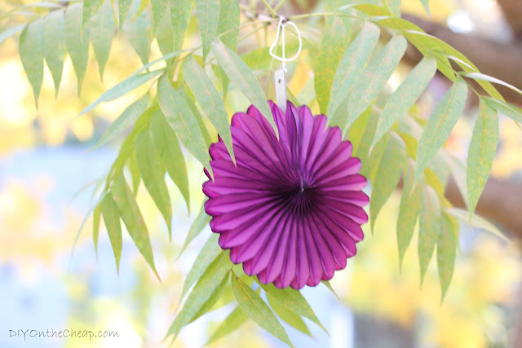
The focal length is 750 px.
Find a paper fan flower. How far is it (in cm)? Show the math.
Pixel: (286, 197)
Endpoints: (270, 101), (311, 285)
Size in the image = √((311 - 270)² + (285 - 101)²) = 189 px
Physical size ≈ 15.0 cm
Depth = focal length × physical size / size in the image = 750 × 15.0 / 189 = 59.5 cm
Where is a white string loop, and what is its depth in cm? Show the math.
Pixel: (275, 44)
Endpoints: (284, 18), (284, 70)
Size in the image = 70 - 18 = 52 px
Physical size ≈ 4.7 cm
Depth = focal length × physical size / size in the image = 750 × 4.7 / 52 = 67.8 cm
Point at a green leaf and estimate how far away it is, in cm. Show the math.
Pixel: (481, 153)
Endpoints: (470, 221), (489, 106)
Size in the image = √((489 - 470)² + (221 - 106)²) = 117 px
Physical size ≈ 8.6 cm
Depth = focal length × physical size / size in the image = 750 × 8.6 / 117 = 55.1 cm
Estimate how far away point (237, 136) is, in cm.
58.5
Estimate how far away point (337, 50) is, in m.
0.595
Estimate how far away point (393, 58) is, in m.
0.559
